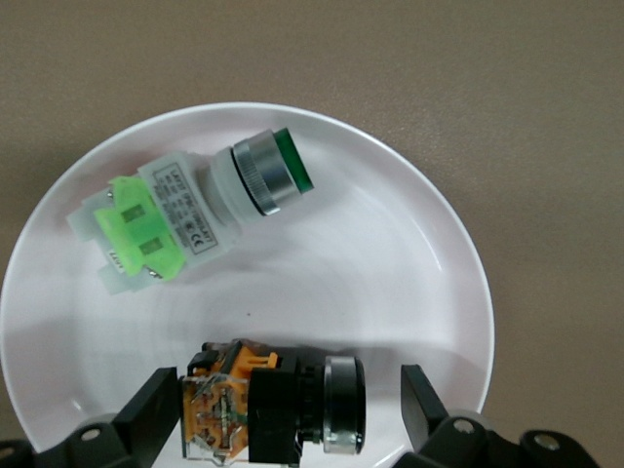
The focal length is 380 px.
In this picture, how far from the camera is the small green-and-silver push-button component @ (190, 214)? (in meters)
0.121 meters
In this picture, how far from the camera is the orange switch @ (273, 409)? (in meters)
0.134 meters
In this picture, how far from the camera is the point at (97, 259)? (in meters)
0.147 meters
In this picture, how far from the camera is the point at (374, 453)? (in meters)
0.166 meters
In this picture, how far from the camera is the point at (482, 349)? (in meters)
0.146 meters
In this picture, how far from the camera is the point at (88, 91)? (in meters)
0.141 meters
